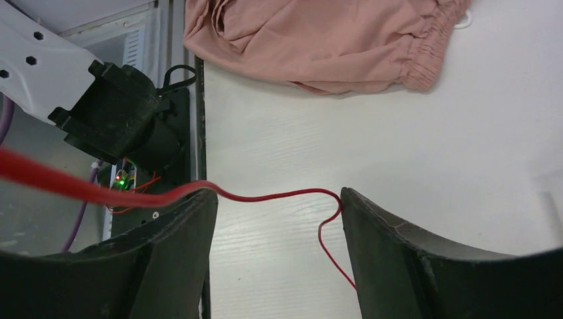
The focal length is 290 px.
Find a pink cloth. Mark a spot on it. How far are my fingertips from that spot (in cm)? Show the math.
Where the fingertips would meet: pixel (277, 192), depth ≈ 15.0 cm
Pink cloth: pixel (329, 46), depth ≈ 33.9 cm
Forward = object depth − fingertip depth = 33.9 − 15.0 = 18.9 cm
Right of the fingertips ≈ 6.0 cm
Down from the fingertips ≈ -15.2 cm
Distance = √(forward² + right² + down²) = √(18.9² + 6.0² + (-15.2)²) = 25.0 cm
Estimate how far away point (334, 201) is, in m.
0.305
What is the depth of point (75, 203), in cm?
38.1
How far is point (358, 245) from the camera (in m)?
0.114
